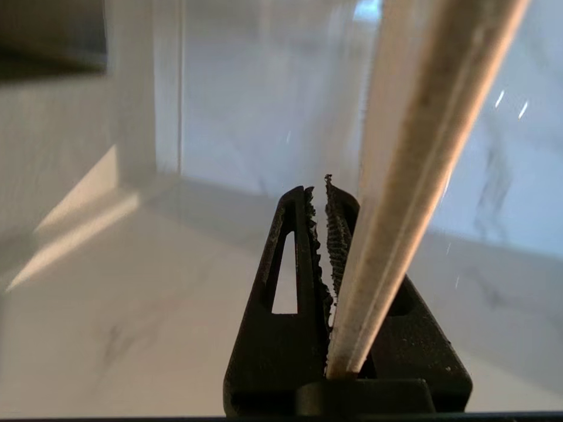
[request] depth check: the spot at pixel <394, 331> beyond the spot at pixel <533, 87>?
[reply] No
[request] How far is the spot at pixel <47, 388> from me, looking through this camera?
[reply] 28.0 cm
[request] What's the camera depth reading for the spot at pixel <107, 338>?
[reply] 32.7 cm
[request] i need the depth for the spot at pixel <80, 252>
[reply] 43.4 cm
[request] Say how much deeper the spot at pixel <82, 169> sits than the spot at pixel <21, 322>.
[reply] 16.0 cm
